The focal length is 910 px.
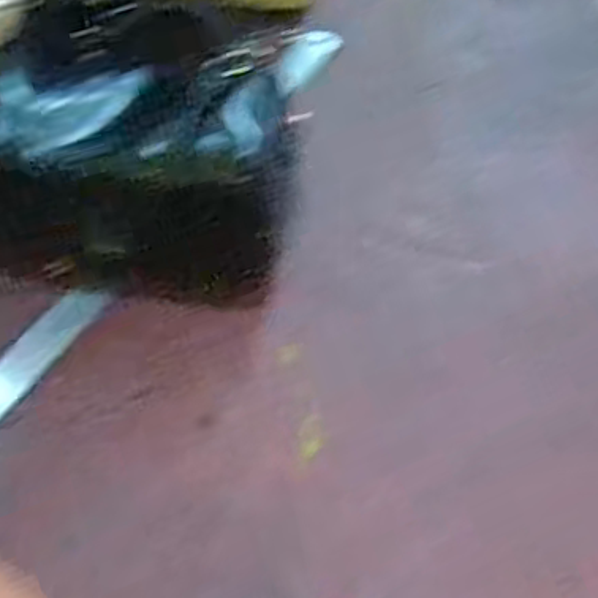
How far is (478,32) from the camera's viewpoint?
82.9 centimetres

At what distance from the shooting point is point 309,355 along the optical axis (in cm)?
65.6

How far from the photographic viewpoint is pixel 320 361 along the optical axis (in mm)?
659

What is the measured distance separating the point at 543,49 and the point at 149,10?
353 mm

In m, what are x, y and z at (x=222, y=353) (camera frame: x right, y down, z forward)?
(-0.050, 0.035, 0.624)

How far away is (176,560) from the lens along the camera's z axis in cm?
57.0

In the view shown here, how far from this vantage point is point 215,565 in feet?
1.88

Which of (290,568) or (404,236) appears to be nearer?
(290,568)

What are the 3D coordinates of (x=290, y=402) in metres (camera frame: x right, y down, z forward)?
(-0.005, 0.069, 0.632)

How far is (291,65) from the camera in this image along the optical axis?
78.9cm

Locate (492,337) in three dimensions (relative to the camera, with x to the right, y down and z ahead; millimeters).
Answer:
(143, 29, 667)

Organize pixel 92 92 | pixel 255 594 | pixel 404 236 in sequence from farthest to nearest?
pixel 404 236
pixel 92 92
pixel 255 594

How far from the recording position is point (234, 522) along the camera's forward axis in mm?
586

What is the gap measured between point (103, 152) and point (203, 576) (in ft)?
0.90

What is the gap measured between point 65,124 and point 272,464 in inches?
10.40

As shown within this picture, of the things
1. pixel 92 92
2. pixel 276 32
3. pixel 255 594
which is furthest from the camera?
pixel 276 32

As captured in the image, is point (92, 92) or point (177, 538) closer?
point (177, 538)

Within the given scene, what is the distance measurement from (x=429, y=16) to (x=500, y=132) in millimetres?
153

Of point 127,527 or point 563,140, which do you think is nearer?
point 127,527

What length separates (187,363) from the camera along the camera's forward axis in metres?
0.62

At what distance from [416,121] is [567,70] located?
148mm

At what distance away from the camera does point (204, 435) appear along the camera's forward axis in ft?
1.97

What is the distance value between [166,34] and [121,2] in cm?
4.1
